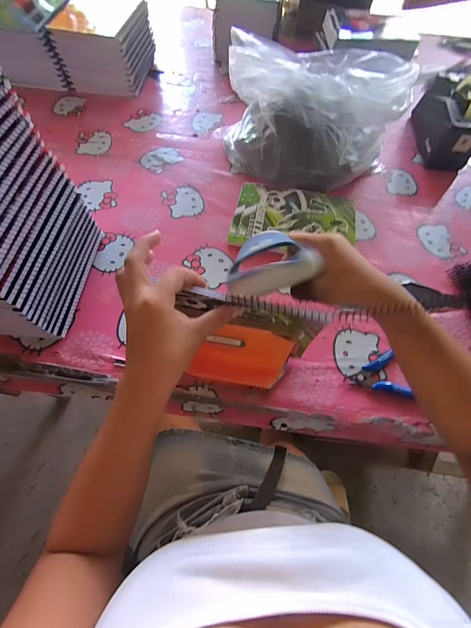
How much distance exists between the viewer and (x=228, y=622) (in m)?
0.173

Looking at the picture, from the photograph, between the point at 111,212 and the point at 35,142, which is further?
the point at 111,212

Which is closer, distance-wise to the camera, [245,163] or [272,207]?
[272,207]

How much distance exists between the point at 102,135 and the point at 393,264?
2.130ft

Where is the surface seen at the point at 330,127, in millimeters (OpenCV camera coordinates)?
(164, -323, 515)

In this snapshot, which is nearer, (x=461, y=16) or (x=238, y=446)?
(x=238, y=446)

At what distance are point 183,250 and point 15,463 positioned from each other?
123.4 cm

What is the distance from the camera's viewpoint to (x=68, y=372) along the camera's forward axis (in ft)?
1.326

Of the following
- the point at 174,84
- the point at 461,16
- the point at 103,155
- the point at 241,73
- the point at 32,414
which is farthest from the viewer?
the point at 461,16

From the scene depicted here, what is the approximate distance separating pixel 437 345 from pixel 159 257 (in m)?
0.404

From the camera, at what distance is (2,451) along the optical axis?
115.2 centimetres

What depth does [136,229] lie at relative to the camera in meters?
0.527

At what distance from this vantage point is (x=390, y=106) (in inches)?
20.95

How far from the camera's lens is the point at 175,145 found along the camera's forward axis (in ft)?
2.103

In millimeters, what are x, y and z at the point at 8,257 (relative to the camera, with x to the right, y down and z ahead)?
(-247, -61, 324)

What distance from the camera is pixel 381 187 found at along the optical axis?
0.602 m

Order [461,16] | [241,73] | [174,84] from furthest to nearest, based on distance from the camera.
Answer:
[461,16] → [174,84] → [241,73]

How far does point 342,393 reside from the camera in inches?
15.97

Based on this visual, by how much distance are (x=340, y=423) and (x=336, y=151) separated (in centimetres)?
45.6

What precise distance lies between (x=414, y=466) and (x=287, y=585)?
1.090 m

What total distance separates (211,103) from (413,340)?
0.716m

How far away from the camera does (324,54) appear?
23.71 inches

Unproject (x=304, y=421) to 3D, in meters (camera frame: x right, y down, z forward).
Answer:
(0.095, 0.148, 0.408)
